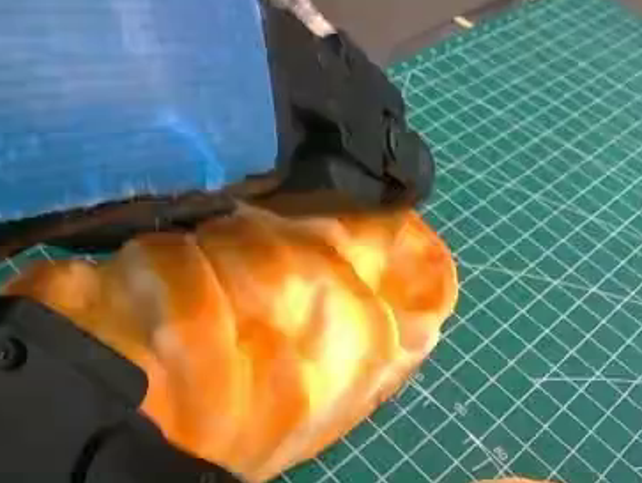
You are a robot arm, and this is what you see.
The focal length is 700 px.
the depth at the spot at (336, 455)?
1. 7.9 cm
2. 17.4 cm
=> 2
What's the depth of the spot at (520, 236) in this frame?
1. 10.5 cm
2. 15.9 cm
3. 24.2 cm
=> 3
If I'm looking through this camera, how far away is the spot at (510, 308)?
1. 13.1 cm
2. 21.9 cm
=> 2
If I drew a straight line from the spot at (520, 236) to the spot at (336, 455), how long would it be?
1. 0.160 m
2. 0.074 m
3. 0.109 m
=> 3
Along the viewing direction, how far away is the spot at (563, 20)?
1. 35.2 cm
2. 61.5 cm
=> 1
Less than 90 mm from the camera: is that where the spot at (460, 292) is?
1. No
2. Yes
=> 1
